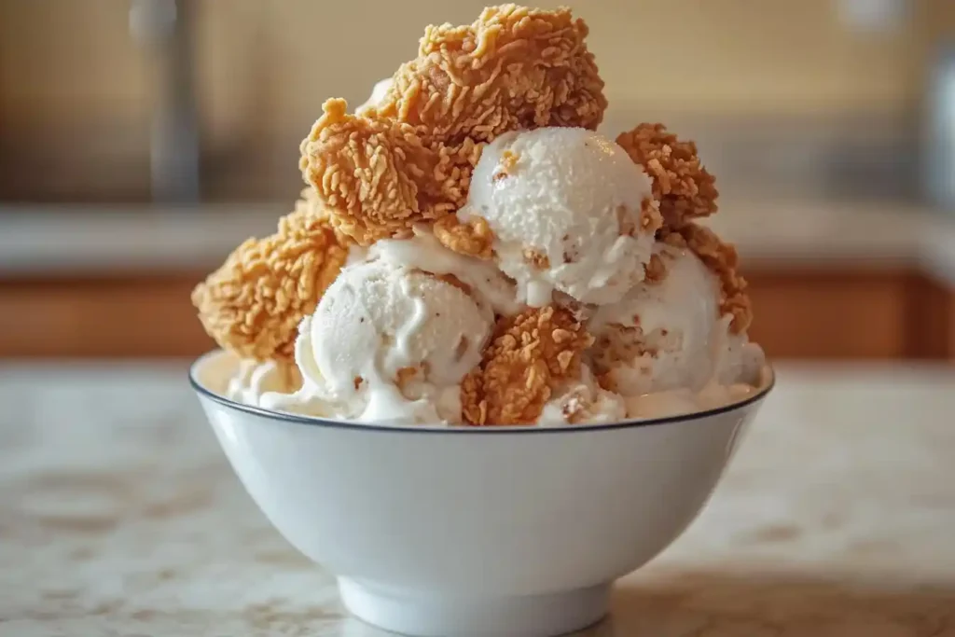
Q: distance the bowl rim seen at (466, 431) and the ice cream scoop seen at (391, 346)
A: 0.032 m
Q: What's the depth of the ice cream scoop seen at (391, 346) in this frame?
A: 0.411 m
Q: Who's closer to the camera, the spot at (832, 498) or the bowl rim?
A: the bowl rim
Q: Which is nearest the camera out of the spot at (46, 492) and the spot at (643, 253)?
A: the spot at (643, 253)
